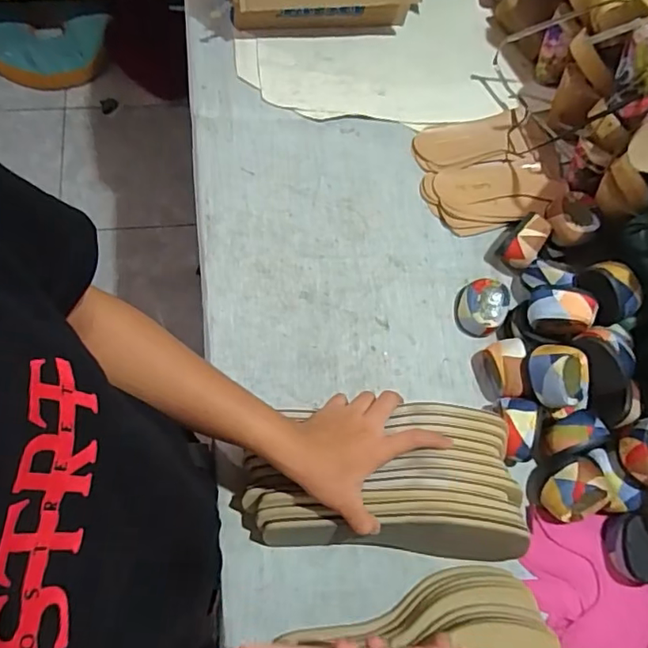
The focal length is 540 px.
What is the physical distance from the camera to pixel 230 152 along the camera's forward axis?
0.656 m

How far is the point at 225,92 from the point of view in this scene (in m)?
0.673

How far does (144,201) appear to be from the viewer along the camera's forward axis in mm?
1443

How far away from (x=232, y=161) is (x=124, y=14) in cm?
109.1

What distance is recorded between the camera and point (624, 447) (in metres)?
0.543

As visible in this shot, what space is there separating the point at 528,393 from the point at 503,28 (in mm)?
514

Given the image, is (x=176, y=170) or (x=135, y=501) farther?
(x=176, y=170)

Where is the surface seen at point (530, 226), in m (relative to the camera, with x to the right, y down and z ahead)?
(0.229, -0.109, 0.622)

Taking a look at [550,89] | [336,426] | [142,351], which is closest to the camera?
[142,351]

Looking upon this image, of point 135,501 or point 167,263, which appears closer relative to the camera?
point 135,501

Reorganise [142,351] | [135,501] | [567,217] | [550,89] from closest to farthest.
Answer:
[135,501] < [142,351] < [567,217] < [550,89]

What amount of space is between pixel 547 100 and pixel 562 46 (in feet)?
0.245

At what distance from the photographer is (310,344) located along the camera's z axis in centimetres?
59.9

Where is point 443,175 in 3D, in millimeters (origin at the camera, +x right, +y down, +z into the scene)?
(147, -186, 685)

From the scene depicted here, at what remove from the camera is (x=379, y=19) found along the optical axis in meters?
0.724

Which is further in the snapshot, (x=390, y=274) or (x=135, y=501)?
(x=390, y=274)

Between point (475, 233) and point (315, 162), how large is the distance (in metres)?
0.215

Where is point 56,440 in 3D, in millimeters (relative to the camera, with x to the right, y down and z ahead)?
(-103, 44, 200)

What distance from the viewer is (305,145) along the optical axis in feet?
2.207

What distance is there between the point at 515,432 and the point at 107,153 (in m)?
1.351

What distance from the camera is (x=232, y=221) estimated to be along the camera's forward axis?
62.4cm

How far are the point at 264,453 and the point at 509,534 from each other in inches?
9.24

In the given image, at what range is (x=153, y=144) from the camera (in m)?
1.486
